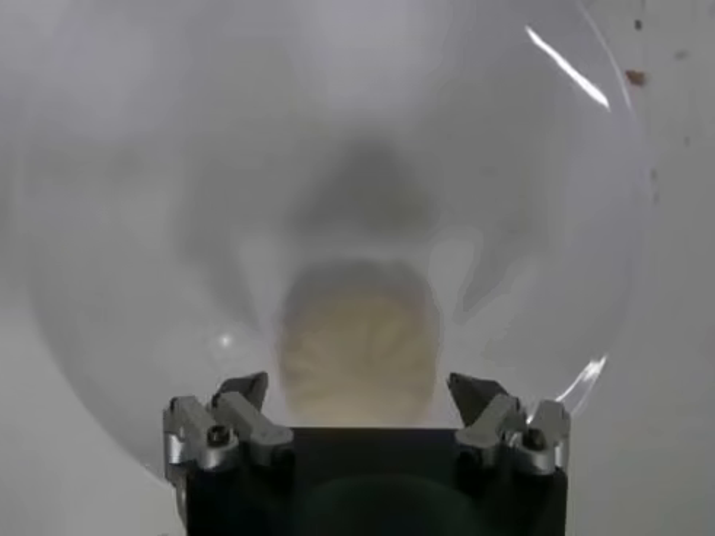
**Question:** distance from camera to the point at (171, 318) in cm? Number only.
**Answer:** 25.1

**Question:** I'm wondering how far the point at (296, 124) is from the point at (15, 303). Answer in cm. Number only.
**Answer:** 17.4

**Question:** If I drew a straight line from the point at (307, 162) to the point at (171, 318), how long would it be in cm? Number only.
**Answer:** 10.9

